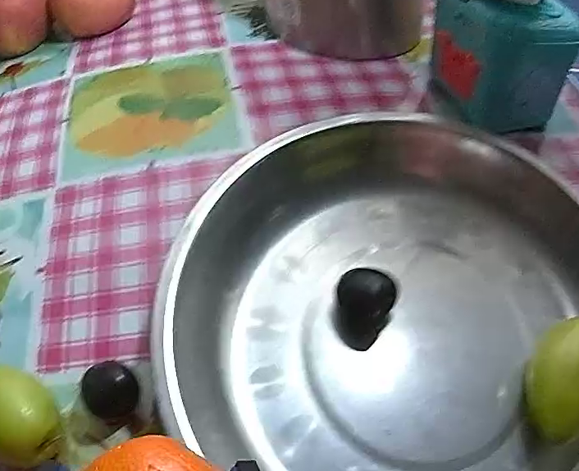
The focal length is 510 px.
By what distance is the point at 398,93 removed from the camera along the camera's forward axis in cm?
33.1

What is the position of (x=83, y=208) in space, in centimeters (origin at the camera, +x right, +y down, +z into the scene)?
(-11.8, -1.8, 27.6)

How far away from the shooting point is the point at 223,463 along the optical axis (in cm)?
16.9

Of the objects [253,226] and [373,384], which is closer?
[373,384]

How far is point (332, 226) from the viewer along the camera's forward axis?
0.858 ft

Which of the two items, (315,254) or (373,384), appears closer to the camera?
(373,384)

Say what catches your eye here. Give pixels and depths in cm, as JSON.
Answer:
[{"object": "dark plum", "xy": [111, 387], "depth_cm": 19.1}, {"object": "teal box", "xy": [503, 57], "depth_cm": 26.1}, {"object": "green fruit", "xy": [567, 377], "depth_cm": 18.1}, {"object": "green apple", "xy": [13, 414], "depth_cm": 16.7}]

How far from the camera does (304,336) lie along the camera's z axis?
8.89 inches

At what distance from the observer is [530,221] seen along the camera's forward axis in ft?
0.83

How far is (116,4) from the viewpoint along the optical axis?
380 mm

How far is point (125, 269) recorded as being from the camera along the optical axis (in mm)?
249

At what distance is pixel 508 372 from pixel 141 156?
0.24 m

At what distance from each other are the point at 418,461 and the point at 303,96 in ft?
0.76

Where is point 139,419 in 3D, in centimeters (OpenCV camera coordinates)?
(-6.4, 8.0, 20.1)

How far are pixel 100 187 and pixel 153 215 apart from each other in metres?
0.04

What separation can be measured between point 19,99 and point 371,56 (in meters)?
0.27

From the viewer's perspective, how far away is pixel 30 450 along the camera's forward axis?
16.6cm
